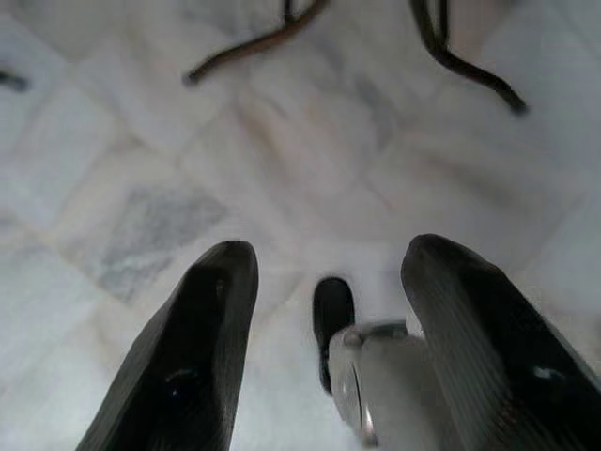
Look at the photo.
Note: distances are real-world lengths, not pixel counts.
<question>How far apart, point to point, are the spot at pixel x=65, y=219 and the spot at pixel x=545, y=208?</question>
<answer>About 93.6 cm.</answer>
<question>Is the separation between the spot at pixel x=545, y=208 and the camera under 50 cm?</question>
<answer>no</answer>
<question>Is the spot at pixel x=539, y=222 or is the spot at pixel x=367, y=289 the farther one from the camera?</question>
<answer>Looks like the spot at pixel x=539, y=222.</answer>
<question>What's the depth of the spot at pixel x=65, y=219 in this frame?</question>
<answer>Around 67.5 cm.</answer>
<question>camera to the spot at pixel x=177, y=229 distance pls</question>
<answer>Depth: 67.1 cm.</answer>
<question>From where this photo was taken, how far away is the spot at pixel x=369, y=194?</question>
<answer>About 68.1 cm from the camera.</answer>
<question>How long would a straight line from the spot at pixel x=369, y=194 to the spot at pixel x=177, y=229 be?</question>
<answer>Looks like 34.9 cm.</answer>
<question>How far is the spot at pixel x=241, y=187 from where the picture was taken?</question>
<answer>Maybe 67.9 cm.</answer>
